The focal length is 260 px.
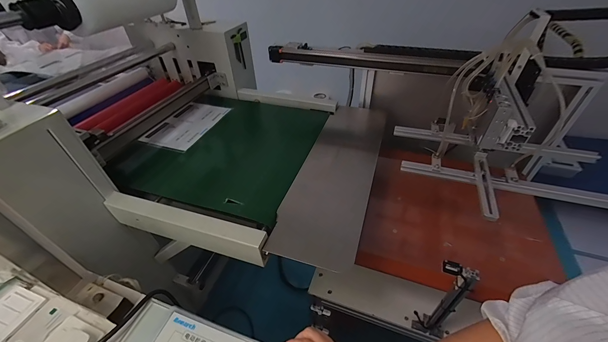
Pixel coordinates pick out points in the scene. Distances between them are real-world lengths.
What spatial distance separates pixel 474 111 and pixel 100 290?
93.6cm

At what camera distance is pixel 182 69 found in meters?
1.115

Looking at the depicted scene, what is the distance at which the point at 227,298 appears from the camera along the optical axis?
1174 mm

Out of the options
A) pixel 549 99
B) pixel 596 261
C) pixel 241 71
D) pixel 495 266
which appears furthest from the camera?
pixel 596 261

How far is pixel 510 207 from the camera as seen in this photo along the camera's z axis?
2.536ft

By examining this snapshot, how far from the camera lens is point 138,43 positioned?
43.54 inches

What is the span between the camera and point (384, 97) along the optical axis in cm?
96.4

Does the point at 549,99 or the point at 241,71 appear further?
the point at 241,71

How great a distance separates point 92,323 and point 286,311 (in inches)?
35.49

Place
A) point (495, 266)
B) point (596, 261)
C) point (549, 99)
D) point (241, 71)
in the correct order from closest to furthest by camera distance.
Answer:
point (495, 266), point (549, 99), point (241, 71), point (596, 261)

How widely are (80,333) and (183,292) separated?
54.9 cm

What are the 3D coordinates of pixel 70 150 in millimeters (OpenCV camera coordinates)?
(-481, -43, 534)

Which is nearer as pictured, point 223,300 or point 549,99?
point 549,99

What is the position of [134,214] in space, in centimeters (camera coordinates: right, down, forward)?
(-38.8, 9.9, 59.4)

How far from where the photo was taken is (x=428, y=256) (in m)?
0.776

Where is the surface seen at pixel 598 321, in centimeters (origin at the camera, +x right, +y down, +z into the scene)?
(21.0, 10.7, 18.5)

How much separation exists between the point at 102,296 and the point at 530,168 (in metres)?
1.224

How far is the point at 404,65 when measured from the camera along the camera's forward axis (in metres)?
0.818

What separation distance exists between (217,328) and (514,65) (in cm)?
93.4

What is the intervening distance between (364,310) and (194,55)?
1.099m

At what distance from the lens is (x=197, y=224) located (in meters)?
0.552

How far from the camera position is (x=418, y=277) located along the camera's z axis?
0.607 metres

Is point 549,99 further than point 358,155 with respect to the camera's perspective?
No
